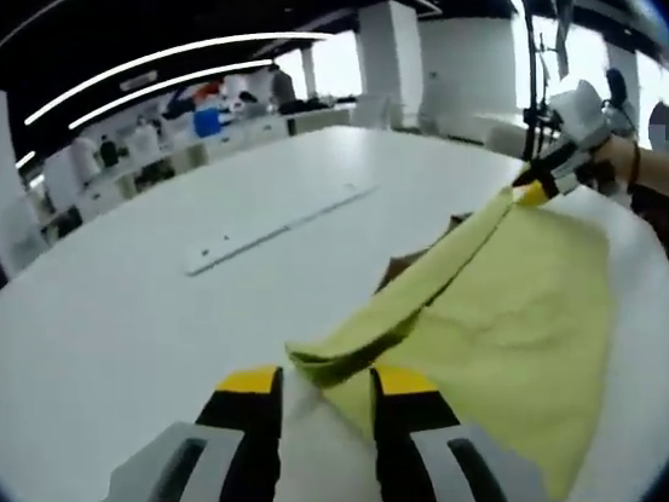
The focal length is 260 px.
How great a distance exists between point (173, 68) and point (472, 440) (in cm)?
681.9

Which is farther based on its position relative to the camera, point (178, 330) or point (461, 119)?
point (461, 119)

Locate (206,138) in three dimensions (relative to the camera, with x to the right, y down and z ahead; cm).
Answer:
(-100.7, -90.6, 172.6)

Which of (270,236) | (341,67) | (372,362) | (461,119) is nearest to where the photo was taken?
(372,362)

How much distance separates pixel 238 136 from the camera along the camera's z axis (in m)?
1.90

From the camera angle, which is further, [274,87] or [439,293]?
[274,87]

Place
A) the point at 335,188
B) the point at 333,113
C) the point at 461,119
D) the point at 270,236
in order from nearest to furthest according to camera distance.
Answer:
the point at 270,236
the point at 335,188
the point at 333,113
the point at 461,119

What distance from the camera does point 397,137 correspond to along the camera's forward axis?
721 mm

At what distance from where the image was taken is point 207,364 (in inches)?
6.01

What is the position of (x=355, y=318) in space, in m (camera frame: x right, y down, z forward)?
(0.014, 0.044, 0.165)

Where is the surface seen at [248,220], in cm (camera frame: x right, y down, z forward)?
(-11.5, -4.1, 33.0)

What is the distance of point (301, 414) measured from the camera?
0.12 meters

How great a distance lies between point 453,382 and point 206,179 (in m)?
0.63

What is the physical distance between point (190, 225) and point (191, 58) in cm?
637.0

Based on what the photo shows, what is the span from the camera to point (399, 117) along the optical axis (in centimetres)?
323.5

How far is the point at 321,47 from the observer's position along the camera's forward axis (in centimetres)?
458.2

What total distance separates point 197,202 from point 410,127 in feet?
11.24

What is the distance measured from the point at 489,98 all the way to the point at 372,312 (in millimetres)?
4892

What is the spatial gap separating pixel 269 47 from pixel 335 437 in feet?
23.03

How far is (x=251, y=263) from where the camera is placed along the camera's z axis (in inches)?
9.84

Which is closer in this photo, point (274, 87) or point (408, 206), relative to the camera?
point (408, 206)

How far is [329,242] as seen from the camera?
267 millimetres

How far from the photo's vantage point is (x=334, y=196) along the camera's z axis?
0.36m
